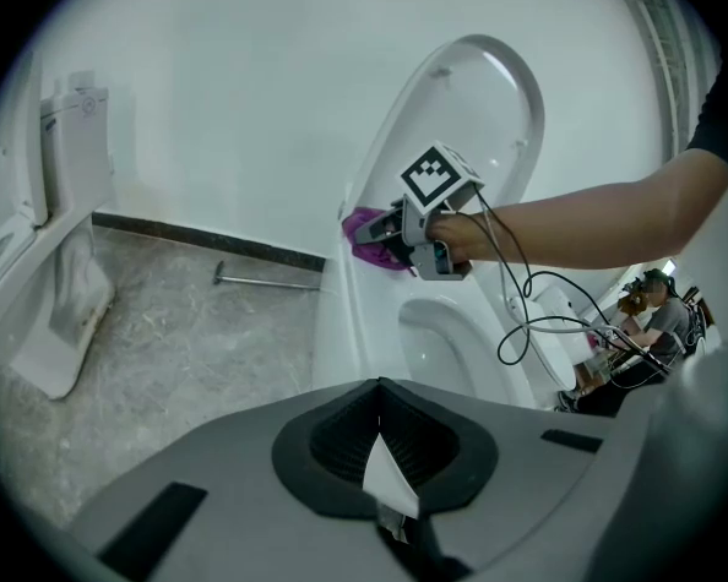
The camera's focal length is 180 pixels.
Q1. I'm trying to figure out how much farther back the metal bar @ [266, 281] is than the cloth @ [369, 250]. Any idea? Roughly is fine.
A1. Roughly 0.48 m

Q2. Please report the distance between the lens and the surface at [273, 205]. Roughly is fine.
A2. Roughly 0.68 m

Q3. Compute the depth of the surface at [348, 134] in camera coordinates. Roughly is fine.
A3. Roughly 0.52 m

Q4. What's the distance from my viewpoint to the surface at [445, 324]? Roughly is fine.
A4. Roughly 0.44 m

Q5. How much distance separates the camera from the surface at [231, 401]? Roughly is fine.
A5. Roughly 0.45 m

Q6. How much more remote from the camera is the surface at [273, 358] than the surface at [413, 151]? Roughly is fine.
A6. Roughly 0.31 m

